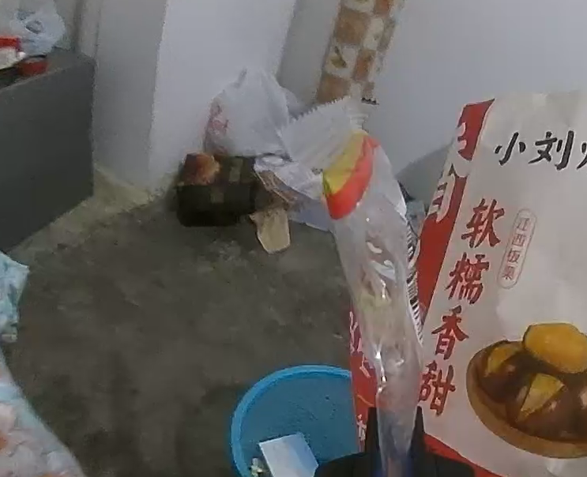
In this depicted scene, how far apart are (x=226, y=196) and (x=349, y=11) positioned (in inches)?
23.05

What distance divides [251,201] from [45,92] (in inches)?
23.71

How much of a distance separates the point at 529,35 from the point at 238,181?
87.7 centimetres

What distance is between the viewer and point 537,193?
0.590ft

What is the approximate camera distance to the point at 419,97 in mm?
1390

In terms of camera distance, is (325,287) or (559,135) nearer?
(559,135)

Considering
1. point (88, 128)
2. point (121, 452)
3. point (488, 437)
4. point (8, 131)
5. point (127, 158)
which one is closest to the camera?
point (488, 437)

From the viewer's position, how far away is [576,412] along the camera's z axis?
0.140 m

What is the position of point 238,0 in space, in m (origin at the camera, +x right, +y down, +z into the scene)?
(-0.180, -0.667, 1.250)

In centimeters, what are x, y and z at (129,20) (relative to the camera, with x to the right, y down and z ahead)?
(-44.9, -57.0, 113.0)

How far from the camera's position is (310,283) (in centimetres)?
116.7

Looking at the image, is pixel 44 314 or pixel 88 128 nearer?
pixel 44 314

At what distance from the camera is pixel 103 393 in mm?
824

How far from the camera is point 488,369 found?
172mm

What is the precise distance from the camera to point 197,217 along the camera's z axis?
4.133ft

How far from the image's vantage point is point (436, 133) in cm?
141.4

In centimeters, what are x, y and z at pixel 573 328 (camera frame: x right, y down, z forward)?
(10.0, 3.1, 15.2)

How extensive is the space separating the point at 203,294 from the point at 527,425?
0.972 m

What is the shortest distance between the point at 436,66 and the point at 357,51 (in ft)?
0.834

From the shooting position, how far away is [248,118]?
4.595 ft

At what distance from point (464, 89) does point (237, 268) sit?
2.660 feet

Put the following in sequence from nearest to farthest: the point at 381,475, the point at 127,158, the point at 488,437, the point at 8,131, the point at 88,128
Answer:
the point at 381,475 < the point at 488,437 < the point at 8,131 < the point at 88,128 < the point at 127,158

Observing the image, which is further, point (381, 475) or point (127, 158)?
point (127, 158)
